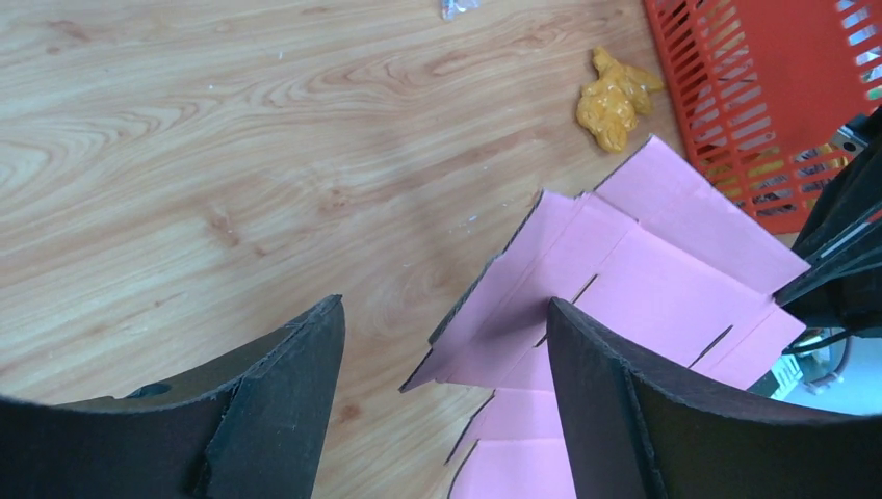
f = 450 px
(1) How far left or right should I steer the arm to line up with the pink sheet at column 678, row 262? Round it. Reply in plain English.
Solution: 9 centimetres to the right, roughly.
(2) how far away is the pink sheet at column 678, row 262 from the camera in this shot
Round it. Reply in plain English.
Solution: That's 18 centimetres.
